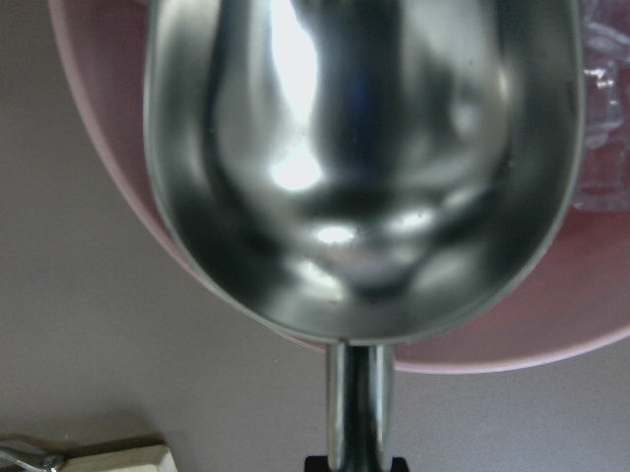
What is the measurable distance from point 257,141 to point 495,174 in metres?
0.056

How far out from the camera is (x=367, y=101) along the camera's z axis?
10.6cm

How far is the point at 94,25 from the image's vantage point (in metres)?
0.119

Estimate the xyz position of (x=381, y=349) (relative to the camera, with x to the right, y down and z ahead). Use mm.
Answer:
(15, 27, 108)

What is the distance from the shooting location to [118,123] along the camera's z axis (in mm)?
122

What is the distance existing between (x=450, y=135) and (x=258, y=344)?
0.540 ft

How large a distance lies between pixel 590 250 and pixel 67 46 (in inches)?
6.23

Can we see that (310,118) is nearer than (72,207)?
Yes

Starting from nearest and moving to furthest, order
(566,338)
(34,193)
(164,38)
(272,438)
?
(164,38)
(566,338)
(34,193)
(272,438)

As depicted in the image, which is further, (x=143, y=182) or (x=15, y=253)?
(x=15, y=253)

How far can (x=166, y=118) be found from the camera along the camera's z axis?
102 millimetres

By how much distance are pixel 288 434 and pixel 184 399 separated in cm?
6.0

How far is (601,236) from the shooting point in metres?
0.142

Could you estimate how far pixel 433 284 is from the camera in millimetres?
106

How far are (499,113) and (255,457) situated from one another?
228 millimetres

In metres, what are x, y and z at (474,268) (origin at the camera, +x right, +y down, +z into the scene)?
(0.036, 0.008, 0.105)

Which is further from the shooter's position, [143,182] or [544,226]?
[143,182]

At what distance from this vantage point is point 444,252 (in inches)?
4.20

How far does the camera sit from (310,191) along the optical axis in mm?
109

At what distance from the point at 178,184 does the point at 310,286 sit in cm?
3.9

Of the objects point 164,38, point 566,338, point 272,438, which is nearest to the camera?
point 164,38

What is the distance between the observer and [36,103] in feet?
0.685

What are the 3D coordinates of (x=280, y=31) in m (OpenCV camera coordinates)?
(-0.008, -0.047, 0.105)
